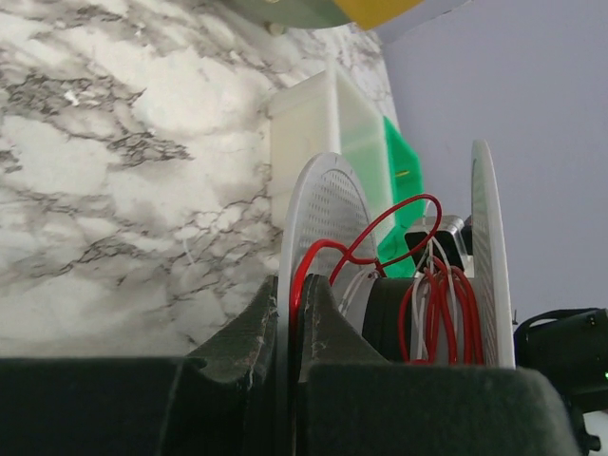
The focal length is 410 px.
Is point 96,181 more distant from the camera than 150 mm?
yes

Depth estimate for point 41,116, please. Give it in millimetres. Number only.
230

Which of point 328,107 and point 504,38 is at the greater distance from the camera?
point 504,38

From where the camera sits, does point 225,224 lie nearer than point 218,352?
no

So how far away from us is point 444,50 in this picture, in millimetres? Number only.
801

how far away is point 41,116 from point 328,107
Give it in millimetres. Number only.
222

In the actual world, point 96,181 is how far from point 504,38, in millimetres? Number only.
765

